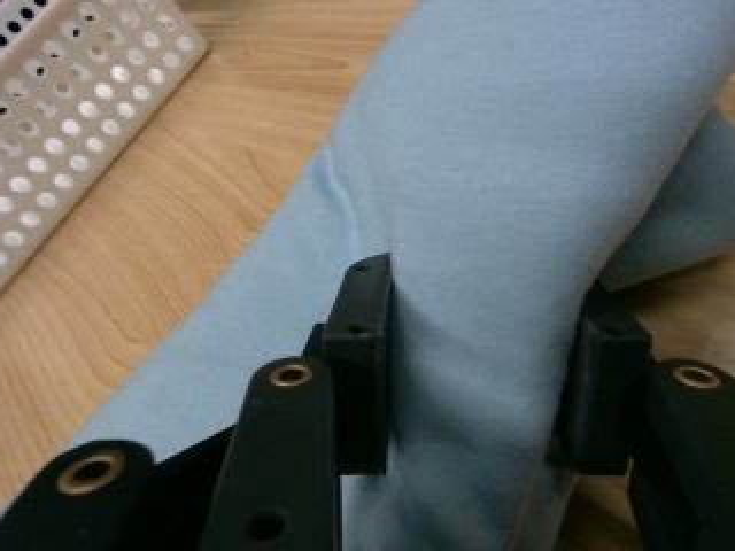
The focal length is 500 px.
Input: Distance between the spot at x=86, y=196 and the blue cloth located at x=524, y=148 please
Output: about 309 millimeters
Input: If you measured straight from the spot at x=690, y=58 to the spot at x=400, y=363 with a ruler, what would you get?
Output: about 69 millimeters
Input: For the spot at x=210, y=334 and the blue cloth located at x=524, y=148, whose distance to the camera is larger?
Output: the spot at x=210, y=334
